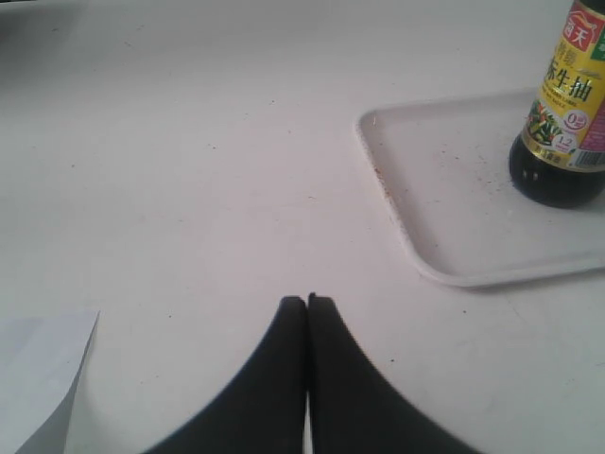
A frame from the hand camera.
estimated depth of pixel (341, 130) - 404 mm
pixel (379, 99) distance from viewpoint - 437 mm
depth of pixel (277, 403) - 71 mm
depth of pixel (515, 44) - 507 mm
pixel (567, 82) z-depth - 271 mm
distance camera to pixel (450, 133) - 393 mm
